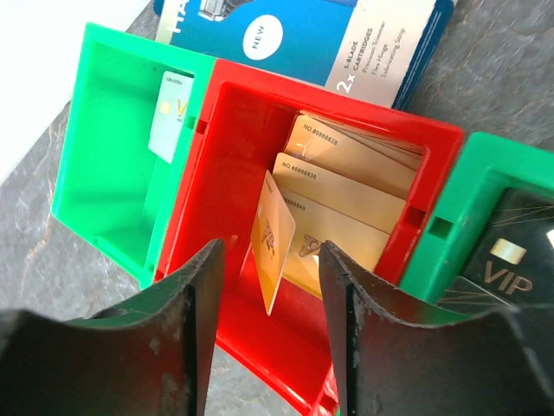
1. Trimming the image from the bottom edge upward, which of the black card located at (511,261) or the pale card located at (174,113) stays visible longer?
the pale card
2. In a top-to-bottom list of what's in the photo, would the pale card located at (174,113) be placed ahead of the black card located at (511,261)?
yes
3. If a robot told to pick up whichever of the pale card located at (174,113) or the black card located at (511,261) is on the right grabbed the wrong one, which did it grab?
the pale card
